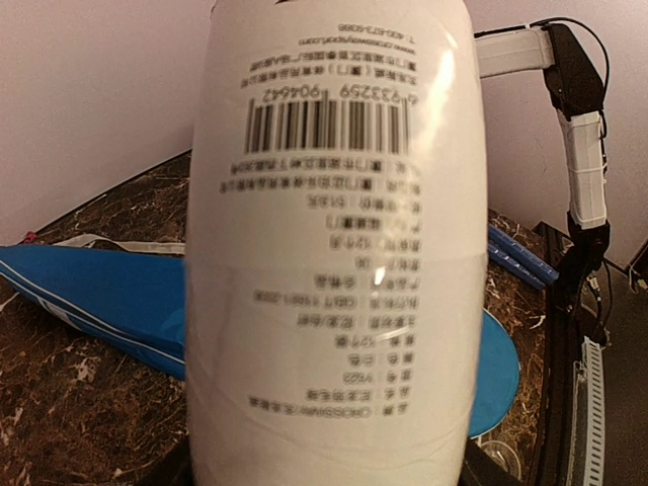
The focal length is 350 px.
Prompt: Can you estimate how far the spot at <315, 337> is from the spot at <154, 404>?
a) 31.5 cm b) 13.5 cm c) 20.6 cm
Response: a

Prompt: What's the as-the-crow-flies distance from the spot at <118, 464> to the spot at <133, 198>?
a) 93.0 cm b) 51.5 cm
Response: b

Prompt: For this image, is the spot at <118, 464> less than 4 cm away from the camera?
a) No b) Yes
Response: a

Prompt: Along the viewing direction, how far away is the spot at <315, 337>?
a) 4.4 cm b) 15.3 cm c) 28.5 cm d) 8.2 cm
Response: a

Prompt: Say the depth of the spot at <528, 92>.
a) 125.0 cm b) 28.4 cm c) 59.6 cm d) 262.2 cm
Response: c

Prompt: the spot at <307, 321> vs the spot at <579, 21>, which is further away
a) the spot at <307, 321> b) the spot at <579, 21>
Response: b

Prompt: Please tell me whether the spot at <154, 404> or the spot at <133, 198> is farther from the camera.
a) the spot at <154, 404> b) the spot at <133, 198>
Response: b

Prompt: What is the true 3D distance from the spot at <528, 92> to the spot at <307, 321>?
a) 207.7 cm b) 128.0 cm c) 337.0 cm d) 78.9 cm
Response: d

